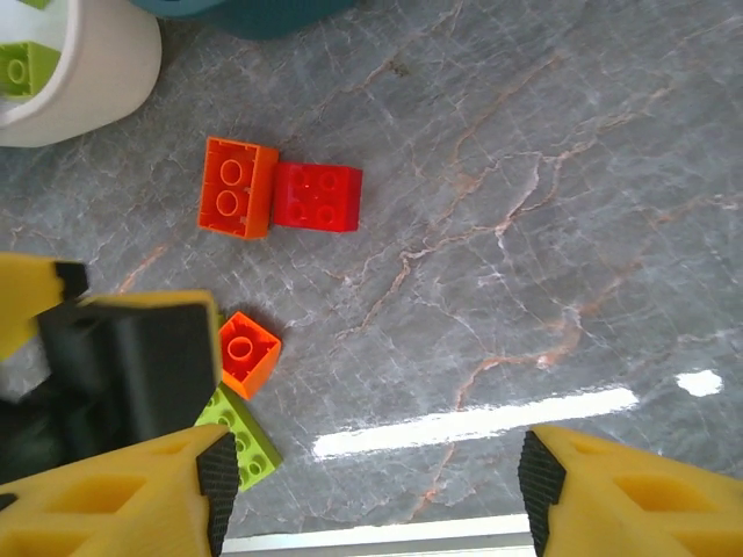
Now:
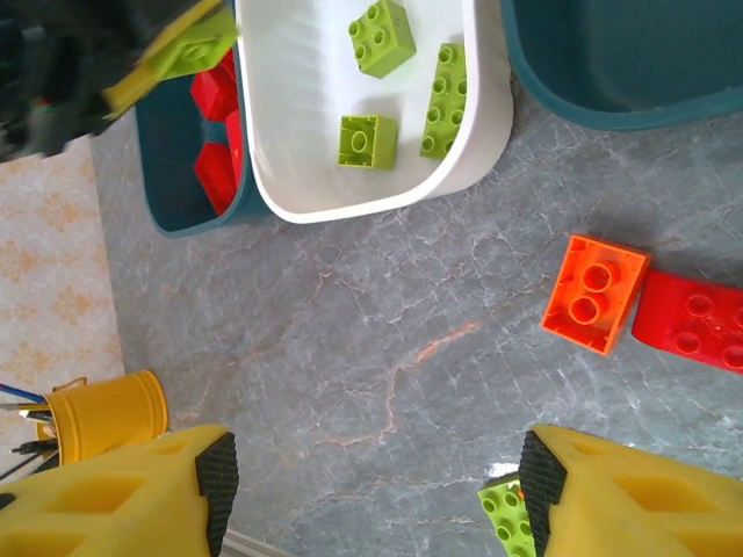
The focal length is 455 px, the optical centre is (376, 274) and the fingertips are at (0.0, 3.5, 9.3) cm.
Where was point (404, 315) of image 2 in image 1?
[101, 253]
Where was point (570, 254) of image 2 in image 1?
[209, 155]
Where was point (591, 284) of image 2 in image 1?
[228, 179]
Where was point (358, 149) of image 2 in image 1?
[16, 78]
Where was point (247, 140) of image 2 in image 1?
out of view
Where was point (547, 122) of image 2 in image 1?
[193, 47]
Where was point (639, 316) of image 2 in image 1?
[275, 203]
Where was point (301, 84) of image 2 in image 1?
out of view
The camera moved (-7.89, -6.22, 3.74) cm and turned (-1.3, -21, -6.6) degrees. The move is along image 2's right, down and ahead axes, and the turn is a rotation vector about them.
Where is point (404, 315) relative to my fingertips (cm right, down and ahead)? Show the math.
In image 1: (101, 253)
Lens distortion: small
Without the rotation = (101, 253) rotated by (1.3, 21, 6.6) degrees = (298, 227)
Disparity in x = 298 - 404 = -106 px
Pixels from centre = 298 - 376 = -78 px
Depth = (focal length * move right - pixels from centre * move ahead) / disparity = (455 * (-7.89) - (-78) * 3.74) / (-106) = (-3589.95 - (-291.72)) / (-106) = -3298.23 / (-106) = 31.1 cm
Right of the camera = (x - centre x) * depth / focal length = (404 - 376) * 31.1 / 455 = 1.9 cm
Down from the camera = (y - centre y) * depth / focal length = (315 - 274) * 31.1 / 455 = 2.8 cm
Offset = (right, down, depth) - fingertips = (1.9, 2.8, 31.1) - (0.0, 3.5, 9.3) = (1.9, -0.7, 21.8) cm
Between the fingers? no
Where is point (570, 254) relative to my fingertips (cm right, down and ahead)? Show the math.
In image 1: (209, 155)
Lens distortion: small
Without the rotation = (209, 155) rotated by (1.3, 21, 6.6) degrees = (396, 143)
Disparity in x = 396 - 570 = -174 px
Pixels from centre = 396 - 376 = 20 px
Depth = (focal length * move right - pixels from centre * move ahead) / disparity = (455 * (-7.89) - 20 * 3.74) / (-174) = (-3589.95 - 74.8) / (-174) = -3664.75 / (-174) = 21.1 cm
Right of the camera = (x - centre x) * depth / focal length = (570 - 376) * 21.1 / 455 = 9.0 cm
Down from the camera = (y - centre y) * depth / focal length = (254 - 274) * 21.1 / 455 = -0.9 cm
Offset = (right, down, depth) - fingertips = (9.0, -0.9, 21.1) - (0.0, 3.5, 9.3) = (9.0, -4.4, 11.8) cm
Between the fingers? no
